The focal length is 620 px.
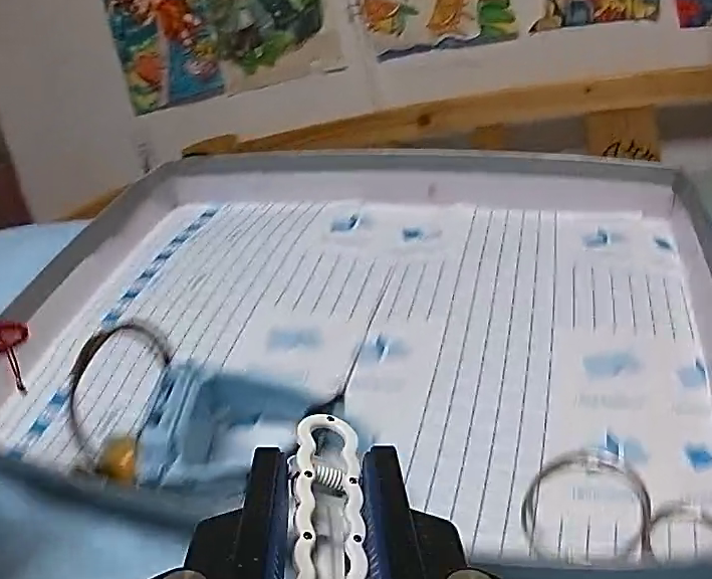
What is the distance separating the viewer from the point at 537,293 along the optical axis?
0.977ft

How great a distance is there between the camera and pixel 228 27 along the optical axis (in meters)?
1.127

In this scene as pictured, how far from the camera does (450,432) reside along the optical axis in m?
0.238

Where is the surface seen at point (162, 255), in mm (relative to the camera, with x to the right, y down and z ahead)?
(-122, -22, 377)

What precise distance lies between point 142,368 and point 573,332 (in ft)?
0.683

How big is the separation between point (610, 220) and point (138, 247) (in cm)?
29.7

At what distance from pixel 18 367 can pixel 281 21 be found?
0.964 metres

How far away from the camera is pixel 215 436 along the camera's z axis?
22.5 centimetres

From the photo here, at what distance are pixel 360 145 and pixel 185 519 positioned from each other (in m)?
0.958

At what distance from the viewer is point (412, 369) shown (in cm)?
26.9

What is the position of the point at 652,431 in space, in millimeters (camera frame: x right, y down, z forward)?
(117, 55, 220)

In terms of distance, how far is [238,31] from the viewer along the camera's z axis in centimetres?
112.5

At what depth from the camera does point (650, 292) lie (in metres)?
0.286

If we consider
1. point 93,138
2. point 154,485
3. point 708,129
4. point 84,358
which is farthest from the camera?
point 93,138

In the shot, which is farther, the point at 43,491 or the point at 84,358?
the point at 84,358

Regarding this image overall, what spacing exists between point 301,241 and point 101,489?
0.194 meters

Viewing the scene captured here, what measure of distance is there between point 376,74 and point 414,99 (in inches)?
3.25

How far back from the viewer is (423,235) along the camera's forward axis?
1.165ft

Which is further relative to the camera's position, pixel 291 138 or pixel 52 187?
pixel 52 187

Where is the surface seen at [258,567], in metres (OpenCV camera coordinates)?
(-0.013, 0.039, 0.079)

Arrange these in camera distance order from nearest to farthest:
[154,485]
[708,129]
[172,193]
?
[154,485] < [172,193] < [708,129]

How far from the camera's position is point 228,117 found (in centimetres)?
121.1

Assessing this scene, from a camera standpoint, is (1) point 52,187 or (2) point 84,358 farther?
(1) point 52,187
